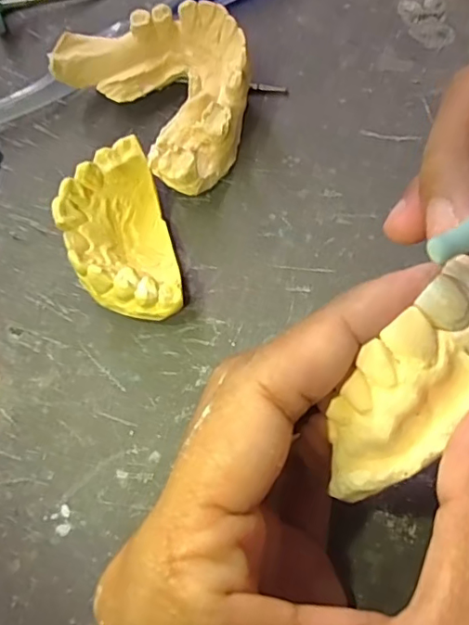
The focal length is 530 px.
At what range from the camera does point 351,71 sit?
20.8 cm

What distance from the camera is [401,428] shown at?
4.09 inches

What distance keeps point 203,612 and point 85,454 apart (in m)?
0.088

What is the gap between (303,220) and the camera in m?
0.186

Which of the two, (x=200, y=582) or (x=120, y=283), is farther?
(x=120, y=283)

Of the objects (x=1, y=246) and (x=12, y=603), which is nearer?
(x=12, y=603)

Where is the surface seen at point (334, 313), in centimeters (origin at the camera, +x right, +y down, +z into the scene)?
(1.9, 0.0, 10.2)

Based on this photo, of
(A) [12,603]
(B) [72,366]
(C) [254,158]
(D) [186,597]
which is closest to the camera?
(D) [186,597]

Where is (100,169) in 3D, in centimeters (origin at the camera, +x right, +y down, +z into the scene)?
(-4.2, -4.5, 17.3)

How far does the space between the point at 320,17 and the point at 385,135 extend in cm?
6.1

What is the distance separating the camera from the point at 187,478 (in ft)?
0.311

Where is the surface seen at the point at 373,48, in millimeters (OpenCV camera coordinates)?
(55, -103, 211)

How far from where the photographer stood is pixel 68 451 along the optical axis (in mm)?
163

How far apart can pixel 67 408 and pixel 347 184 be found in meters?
0.121

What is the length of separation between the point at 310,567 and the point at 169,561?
56mm

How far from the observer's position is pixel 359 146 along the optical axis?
196 millimetres

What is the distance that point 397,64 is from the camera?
208mm

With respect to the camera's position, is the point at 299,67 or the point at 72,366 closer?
the point at 72,366

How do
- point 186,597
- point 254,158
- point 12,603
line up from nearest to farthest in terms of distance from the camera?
point 186,597 < point 12,603 < point 254,158

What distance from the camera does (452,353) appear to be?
10.0cm

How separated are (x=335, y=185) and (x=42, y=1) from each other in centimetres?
14.2

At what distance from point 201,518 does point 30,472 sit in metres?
0.090

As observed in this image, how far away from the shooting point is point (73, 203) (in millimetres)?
169
